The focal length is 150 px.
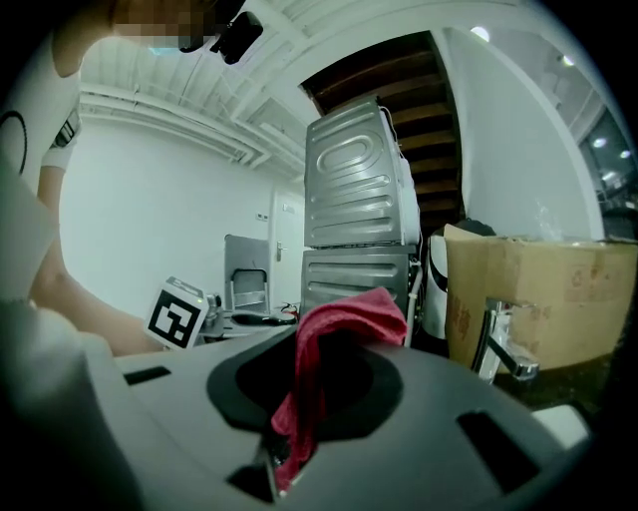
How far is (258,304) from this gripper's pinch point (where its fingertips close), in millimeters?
2059

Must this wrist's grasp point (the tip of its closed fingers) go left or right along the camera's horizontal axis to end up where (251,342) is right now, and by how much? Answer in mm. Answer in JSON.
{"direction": "left", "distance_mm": 28}

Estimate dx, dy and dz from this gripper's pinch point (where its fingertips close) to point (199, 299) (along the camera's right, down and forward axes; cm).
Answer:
(-11.6, -0.2, 3.5)

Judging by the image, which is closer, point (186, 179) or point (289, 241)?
point (186, 179)

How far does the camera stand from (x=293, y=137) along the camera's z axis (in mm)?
1690

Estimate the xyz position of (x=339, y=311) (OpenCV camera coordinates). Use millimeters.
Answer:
(19, 38, 95)

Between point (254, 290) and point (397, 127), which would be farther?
point (254, 290)

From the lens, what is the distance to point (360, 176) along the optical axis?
2.013 ft

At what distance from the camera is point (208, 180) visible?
1.603m

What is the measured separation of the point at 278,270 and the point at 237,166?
1.775m

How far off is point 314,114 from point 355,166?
1280mm

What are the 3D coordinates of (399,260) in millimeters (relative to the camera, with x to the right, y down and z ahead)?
(325, 24, 508)

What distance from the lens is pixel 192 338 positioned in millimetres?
130

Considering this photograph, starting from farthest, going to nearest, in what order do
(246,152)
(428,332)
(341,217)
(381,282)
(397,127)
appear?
(246,152) → (397,127) → (428,332) → (341,217) → (381,282)

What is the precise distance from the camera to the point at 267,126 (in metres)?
1.379

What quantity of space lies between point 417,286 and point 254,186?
2431 millimetres

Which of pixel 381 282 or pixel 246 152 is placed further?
pixel 246 152

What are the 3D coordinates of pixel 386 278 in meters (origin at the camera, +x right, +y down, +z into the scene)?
(0.285, 0.093, 0.532)

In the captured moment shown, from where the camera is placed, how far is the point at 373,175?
0.579 meters

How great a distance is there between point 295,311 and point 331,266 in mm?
597

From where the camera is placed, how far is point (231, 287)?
1650mm

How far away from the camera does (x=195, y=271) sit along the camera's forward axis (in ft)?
4.908

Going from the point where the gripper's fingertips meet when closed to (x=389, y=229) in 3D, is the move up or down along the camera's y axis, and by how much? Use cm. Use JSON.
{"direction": "up", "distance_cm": 15.1}

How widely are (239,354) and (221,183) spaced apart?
7.511 ft

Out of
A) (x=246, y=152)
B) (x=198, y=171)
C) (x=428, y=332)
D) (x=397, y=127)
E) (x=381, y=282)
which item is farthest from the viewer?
(x=246, y=152)

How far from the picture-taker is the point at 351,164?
0.639 meters

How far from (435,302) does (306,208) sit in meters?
1.111
